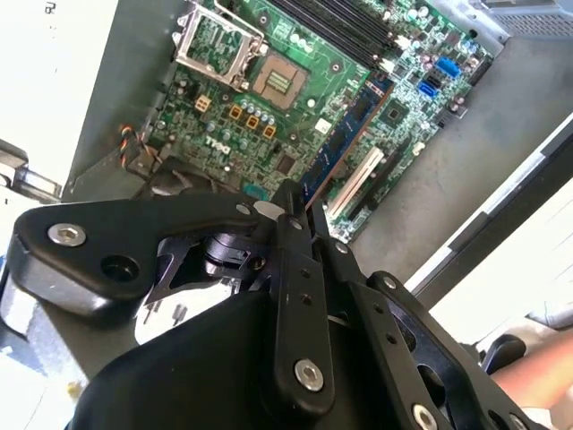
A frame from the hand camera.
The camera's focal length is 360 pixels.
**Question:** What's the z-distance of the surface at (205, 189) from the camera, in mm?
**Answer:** The camera is 302 mm from the surface at (205, 189).

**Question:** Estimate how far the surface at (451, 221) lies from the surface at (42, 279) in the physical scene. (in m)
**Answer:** I'd say 0.277 m.

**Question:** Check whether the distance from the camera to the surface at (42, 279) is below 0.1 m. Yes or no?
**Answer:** Yes

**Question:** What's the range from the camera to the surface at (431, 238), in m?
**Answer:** 0.292 m.

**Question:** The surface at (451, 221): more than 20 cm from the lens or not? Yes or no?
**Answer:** Yes

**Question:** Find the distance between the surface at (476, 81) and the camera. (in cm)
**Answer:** It's about 32.2 cm away.

